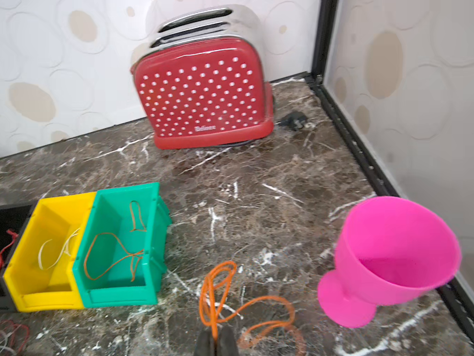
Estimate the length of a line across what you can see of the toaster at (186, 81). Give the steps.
Physical size ≈ 23.7 cm
Opposite edges: (137, 90), (262, 69)
Size in the image = √((262 - 137)² + (90 - 69)²) = 127 px
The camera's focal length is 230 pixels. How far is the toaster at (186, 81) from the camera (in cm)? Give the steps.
Distance from the camera = focal length × physical size / size in the image = 230 × 23.7 / 127 = 42.9 cm
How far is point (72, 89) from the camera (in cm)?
61.4
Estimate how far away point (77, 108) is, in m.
0.65
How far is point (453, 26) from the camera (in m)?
0.30
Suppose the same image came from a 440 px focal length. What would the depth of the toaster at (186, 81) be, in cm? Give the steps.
Distance from the camera = focal length × physical size / size in the image = 440 × 23.7 / 127 = 82.1 cm
